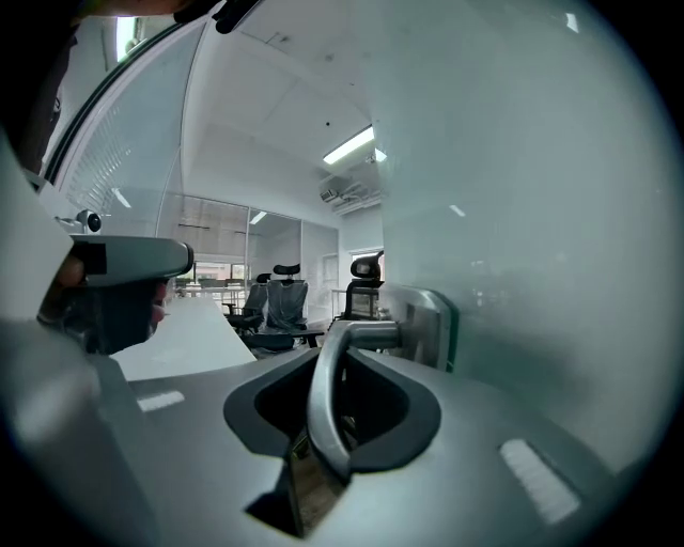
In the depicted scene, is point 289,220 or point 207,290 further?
point 289,220

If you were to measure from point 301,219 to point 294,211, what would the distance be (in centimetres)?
26.1

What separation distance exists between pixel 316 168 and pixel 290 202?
131.5cm

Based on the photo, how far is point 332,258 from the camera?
14.345 ft

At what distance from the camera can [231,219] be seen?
8.661 feet

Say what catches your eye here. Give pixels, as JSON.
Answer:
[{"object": "lever", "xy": [324, 402]}, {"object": "plate", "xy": [430, 326]}]

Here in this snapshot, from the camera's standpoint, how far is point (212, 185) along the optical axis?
2274mm

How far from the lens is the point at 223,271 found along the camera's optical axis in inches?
101.85

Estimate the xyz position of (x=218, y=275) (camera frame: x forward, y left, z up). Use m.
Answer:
(2.526, 2.139, -0.087)

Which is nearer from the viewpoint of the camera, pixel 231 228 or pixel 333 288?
pixel 231 228

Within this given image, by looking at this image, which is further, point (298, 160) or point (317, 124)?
point (298, 160)

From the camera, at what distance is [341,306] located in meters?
4.452

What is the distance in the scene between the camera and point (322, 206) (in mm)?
4113

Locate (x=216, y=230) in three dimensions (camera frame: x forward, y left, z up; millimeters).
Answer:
(2468, 2177, 718)

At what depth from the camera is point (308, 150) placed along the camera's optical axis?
3016 millimetres

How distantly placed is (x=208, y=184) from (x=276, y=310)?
257.9 centimetres

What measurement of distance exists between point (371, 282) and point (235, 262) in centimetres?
270.5

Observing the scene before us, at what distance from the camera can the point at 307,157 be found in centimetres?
325.7
